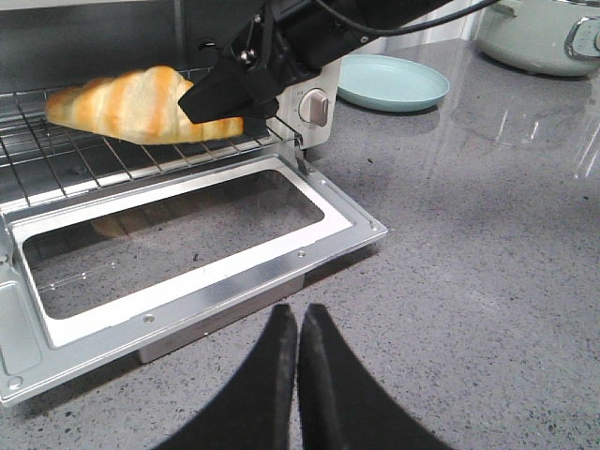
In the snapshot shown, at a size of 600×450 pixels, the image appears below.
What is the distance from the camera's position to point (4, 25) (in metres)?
0.45

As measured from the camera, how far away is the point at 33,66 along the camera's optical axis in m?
0.48

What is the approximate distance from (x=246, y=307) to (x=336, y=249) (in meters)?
0.08

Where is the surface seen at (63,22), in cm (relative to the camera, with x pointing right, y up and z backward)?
(-24.5, 18.9, -48.2)

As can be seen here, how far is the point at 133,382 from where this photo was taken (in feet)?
0.98

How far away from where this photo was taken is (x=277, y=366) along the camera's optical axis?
0.08 meters

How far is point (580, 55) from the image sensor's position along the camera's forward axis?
807 mm

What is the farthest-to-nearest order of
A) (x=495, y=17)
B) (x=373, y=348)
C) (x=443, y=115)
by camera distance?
(x=495, y=17) > (x=443, y=115) > (x=373, y=348)

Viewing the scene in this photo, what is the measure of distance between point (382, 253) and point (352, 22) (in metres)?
0.21

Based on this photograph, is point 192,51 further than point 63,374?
Yes

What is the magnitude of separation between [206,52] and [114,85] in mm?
204

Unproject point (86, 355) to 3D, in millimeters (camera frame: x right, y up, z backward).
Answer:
(-124, -87, -271)

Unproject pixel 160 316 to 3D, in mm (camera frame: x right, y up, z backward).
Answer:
(-90, -71, -298)

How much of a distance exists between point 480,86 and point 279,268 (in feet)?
1.93

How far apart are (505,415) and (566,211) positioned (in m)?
0.28

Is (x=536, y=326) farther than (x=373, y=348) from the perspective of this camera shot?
Yes

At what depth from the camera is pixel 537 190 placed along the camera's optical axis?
0.53 meters

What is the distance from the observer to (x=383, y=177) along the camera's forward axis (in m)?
0.52

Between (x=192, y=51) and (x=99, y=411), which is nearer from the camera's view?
(x=99, y=411)

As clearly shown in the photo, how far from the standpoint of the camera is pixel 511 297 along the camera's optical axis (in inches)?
15.15

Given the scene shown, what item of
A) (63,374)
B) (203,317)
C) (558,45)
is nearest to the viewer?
(63,374)

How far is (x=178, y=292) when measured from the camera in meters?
0.32

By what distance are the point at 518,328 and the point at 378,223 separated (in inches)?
5.27
